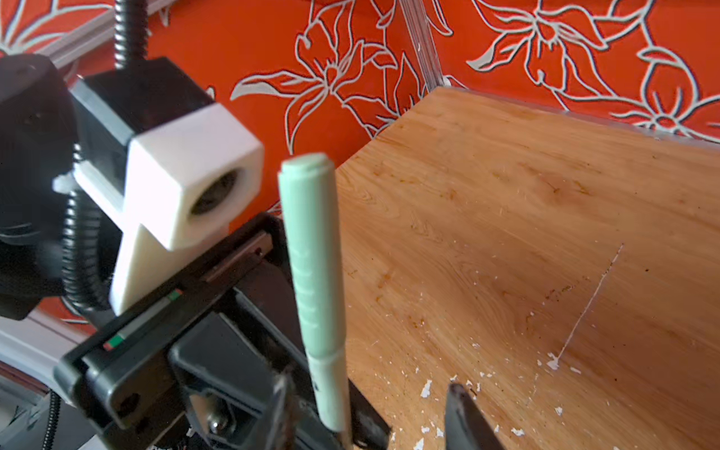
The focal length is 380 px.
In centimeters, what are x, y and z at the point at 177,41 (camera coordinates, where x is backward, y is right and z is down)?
(-62.9, -31.0, -29.6)

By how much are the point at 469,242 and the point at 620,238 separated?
0.188 meters

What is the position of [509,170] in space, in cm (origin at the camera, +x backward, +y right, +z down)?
(-61.8, 25.0, -8.7)

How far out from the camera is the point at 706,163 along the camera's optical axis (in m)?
0.478

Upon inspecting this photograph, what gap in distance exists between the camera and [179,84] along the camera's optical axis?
0.113 m

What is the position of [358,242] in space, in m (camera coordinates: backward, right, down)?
(-0.655, -0.002, 0.026)

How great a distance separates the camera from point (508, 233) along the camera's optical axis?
53.7cm

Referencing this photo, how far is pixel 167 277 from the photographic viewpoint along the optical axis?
162 mm

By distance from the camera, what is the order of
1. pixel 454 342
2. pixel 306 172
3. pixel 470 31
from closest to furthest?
pixel 306 172, pixel 454 342, pixel 470 31

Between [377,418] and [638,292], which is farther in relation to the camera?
[638,292]

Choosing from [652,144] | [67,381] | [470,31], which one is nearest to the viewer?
[67,381]

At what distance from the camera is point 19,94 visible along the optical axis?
0.144 meters

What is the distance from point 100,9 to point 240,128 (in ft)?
2.103

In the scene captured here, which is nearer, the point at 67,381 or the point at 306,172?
the point at 306,172

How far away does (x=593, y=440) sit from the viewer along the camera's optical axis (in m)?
0.355

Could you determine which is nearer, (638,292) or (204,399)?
(204,399)

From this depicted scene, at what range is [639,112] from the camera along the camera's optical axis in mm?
570

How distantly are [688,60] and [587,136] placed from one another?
154 millimetres

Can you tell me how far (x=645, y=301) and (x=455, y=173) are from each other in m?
0.336

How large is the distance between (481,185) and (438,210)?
0.082 metres

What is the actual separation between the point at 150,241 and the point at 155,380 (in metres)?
0.051

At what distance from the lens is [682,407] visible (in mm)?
343

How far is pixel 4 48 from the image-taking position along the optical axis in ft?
1.733
